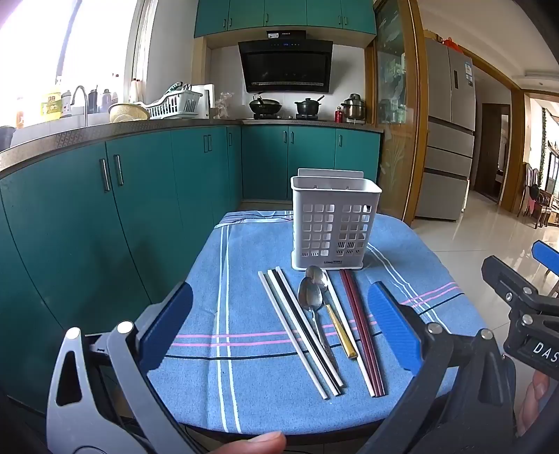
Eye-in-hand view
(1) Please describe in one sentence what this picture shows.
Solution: The picture shows a kitchen with green cabinets, in which a table covered with a blue cloth holds a white plastic basket and several utensils, with black gripper parts visible in the foreground.
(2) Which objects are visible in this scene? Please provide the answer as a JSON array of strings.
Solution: ["table", "blue cloth", "white basket", "spoons", "chopstick-like sticks", "green cabinets", "countertop", "faucet", "dish rack", "range hood", "pots", "refrigerator", "black gripper parts"]
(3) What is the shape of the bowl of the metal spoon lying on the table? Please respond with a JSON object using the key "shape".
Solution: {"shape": "oval"}
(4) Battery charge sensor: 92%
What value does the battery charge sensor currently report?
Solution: The battery charge sensor reports 92%.
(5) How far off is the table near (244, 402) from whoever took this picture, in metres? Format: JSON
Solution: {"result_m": 0.165}
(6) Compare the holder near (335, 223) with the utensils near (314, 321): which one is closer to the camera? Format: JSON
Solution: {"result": "utensils"}
